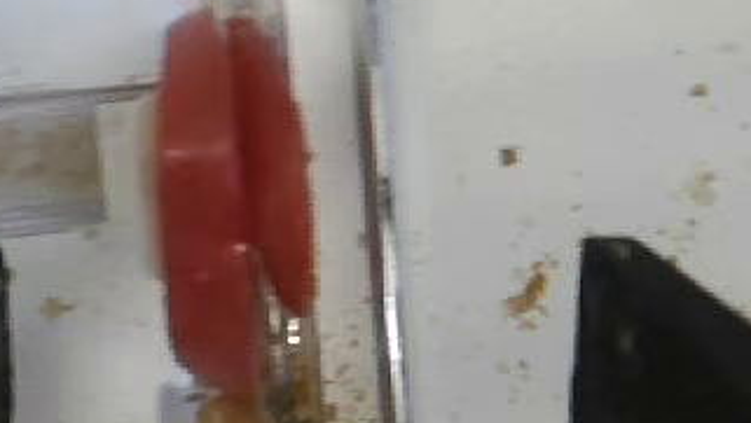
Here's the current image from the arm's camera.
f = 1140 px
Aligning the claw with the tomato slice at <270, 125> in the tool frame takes 0.3 cm left and 2.1 cm down.
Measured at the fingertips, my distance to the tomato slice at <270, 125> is 9.6 cm.
